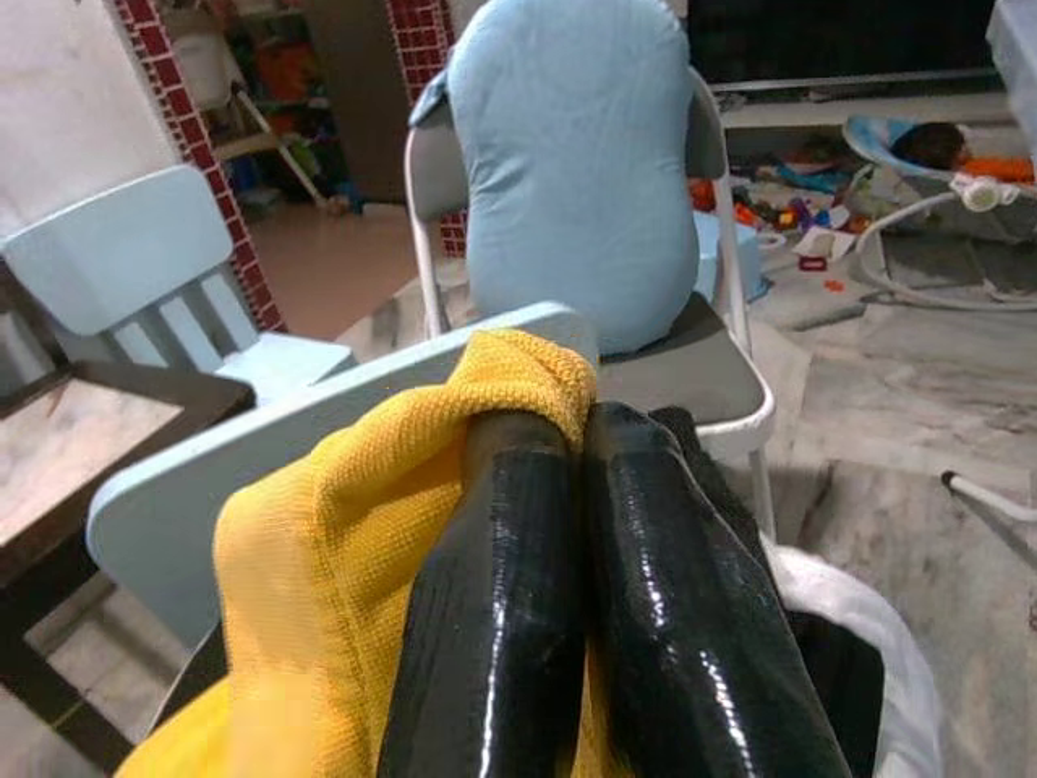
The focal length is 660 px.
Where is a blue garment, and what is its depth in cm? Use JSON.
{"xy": [571, 93], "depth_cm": 79.6}
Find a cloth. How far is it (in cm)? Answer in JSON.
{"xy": [326, 542], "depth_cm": 9.3}
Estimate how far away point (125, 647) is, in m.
1.11
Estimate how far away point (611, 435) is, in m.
0.08
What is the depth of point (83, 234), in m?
1.01
